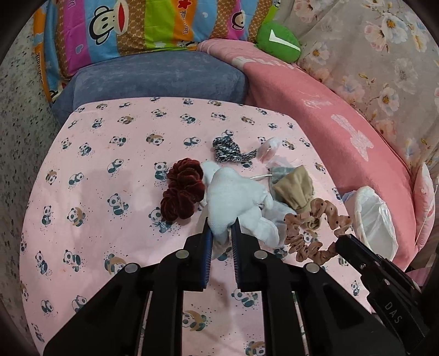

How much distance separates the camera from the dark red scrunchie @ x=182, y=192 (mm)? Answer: 206 millimetres
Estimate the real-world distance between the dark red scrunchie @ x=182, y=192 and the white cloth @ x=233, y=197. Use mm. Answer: 111 millimetres
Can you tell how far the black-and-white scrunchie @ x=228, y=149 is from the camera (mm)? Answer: 284 millimetres
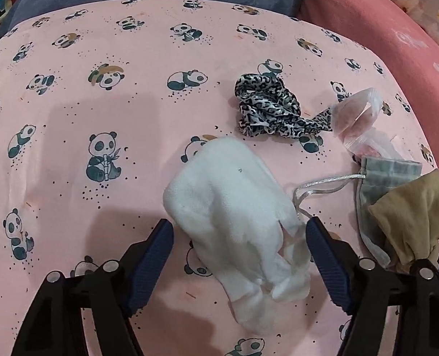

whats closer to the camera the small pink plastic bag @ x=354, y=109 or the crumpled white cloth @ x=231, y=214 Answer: the crumpled white cloth
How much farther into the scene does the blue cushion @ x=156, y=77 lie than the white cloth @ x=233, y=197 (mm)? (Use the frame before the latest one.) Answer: 332 millimetres
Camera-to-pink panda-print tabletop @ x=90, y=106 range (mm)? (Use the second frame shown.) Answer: 140 millimetres
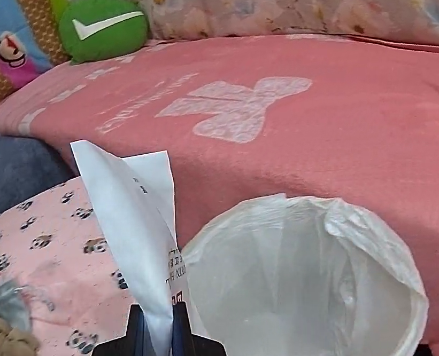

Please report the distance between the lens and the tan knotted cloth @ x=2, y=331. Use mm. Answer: 253 millimetres
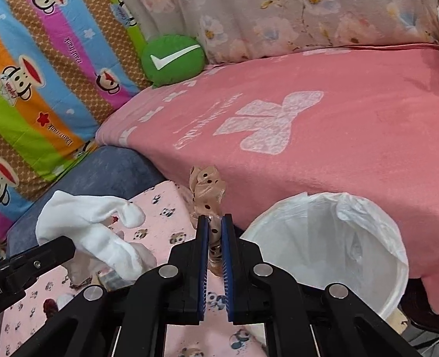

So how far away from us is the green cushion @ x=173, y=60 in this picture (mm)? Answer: 1150 millimetres
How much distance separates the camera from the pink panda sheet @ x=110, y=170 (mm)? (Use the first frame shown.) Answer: 230 millimetres
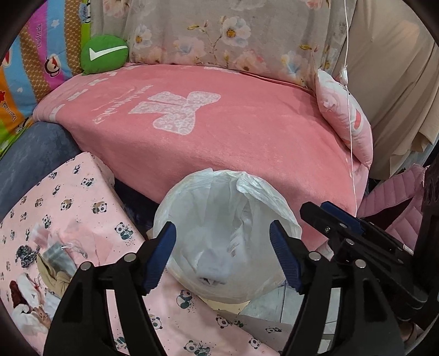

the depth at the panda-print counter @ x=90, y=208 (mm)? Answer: 252 millimetres
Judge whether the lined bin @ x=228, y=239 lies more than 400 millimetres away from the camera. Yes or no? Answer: yes
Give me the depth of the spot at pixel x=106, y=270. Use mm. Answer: 68 millimetres
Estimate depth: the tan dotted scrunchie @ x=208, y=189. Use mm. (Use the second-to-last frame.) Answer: 136 millimetres
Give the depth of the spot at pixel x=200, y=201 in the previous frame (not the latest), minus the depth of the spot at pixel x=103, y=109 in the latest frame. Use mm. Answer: -263 millimetres
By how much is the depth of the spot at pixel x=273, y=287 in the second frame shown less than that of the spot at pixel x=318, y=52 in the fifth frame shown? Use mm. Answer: 420 millimetres
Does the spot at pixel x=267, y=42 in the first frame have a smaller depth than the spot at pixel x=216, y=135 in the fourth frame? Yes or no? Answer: no
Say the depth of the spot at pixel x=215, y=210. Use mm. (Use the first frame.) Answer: 103 millimetres
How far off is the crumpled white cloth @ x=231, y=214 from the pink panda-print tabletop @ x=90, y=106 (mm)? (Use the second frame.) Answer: 129 millimetres
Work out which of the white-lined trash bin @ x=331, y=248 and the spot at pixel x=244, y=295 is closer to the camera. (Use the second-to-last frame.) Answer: the spot at pixel x=244, y=295
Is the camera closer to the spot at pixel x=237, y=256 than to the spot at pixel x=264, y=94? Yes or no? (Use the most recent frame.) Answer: yes
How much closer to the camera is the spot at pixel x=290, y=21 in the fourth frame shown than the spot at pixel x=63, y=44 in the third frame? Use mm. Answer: 382 millimetres
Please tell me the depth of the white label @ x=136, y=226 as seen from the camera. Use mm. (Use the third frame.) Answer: 106 millimetres
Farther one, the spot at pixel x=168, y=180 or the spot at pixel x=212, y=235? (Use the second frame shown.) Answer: the spot at pixel x=168, y=180
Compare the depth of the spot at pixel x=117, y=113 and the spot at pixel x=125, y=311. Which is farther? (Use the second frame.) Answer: the spot at pixel x=117, y=113
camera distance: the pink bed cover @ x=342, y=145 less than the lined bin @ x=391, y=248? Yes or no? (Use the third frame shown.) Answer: no
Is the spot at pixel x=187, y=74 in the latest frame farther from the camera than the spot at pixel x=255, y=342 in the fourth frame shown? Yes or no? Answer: yes
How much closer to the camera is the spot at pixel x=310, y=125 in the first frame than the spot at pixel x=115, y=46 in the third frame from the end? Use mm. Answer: 656 millimetres
